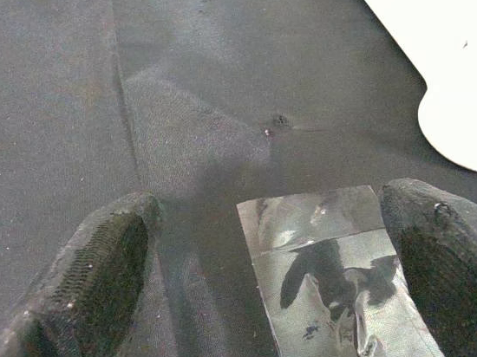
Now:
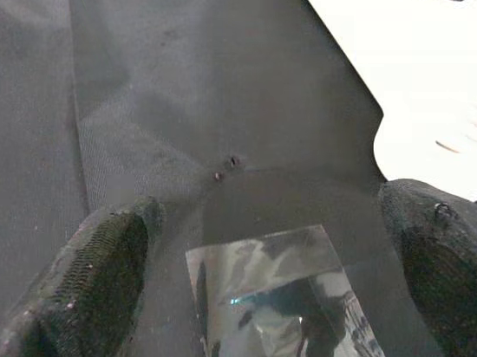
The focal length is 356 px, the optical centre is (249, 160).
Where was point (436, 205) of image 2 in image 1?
on the gripper
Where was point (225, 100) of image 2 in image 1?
[271, 62]
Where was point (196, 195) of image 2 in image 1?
[247, 150]
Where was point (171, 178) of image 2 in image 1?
[222, 132]
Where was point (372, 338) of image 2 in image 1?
hidden
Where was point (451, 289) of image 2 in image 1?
on the gripper
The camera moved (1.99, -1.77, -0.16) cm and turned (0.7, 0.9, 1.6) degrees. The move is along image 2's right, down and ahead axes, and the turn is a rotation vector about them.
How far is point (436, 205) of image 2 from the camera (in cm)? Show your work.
In image 1: it moves with the camera, so can't triangulate
Estimated depth ≈ 7.5 cm
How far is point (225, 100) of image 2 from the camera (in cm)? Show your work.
In image 1: (271, 62)
Lens distortion: small
With the camera's turn undone = (271, 62) rotated by (-0.7, -0.9, -1.6) degrees = (263, 66)
Disparity in x = 263 - 225 = 38 px
Pixels from centre = 263 - 249 = 14 px
Depth = (focal length · move right - pixels from centre · move ahead) / disparity = (356 · 1.99 - 14 · (-0.16)) / 38 = (708.44 - (-2.24)) / 38 = 710.68 / 38 = 18.7 cm
